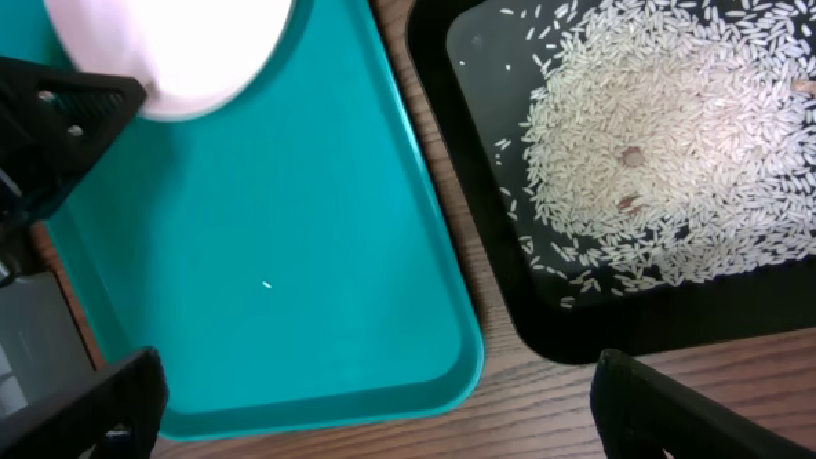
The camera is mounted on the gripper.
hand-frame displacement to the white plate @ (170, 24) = 13.0 centimeters left, 6.1 centimeters up, 22.6 centimeters forward.
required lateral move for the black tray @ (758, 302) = Right.
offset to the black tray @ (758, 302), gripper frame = 17.0 centimeters right, 4.9 centimeters down, 9.2 centimeters forward.
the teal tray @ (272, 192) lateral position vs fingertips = 6.8 centimeters left.
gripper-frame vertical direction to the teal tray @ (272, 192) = Down.
